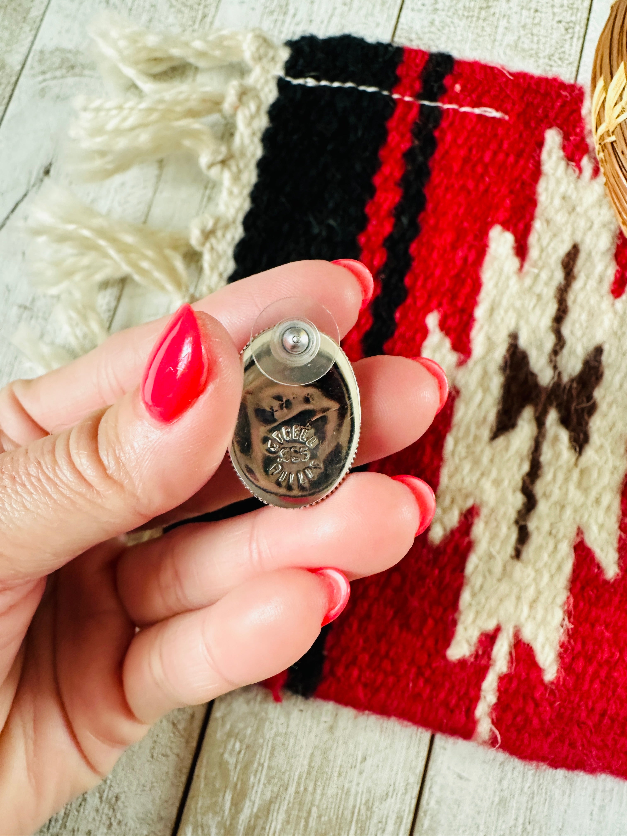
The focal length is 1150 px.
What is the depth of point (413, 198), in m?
0.195
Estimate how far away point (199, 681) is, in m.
0.159
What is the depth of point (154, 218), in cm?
20.2
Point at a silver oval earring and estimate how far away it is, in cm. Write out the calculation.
Position in the image: (296, 406)
Opposite edges: (293, 507), (299, 298)
Apparent size = sqrt((299 - 293)^2 + (507 - 298)^2) = 209 px
Actual size: about 2.9 cm
Distance from the camera = focal length * actual size / apparent size = 1150 * 2.9 / 209 = 16.0 cm
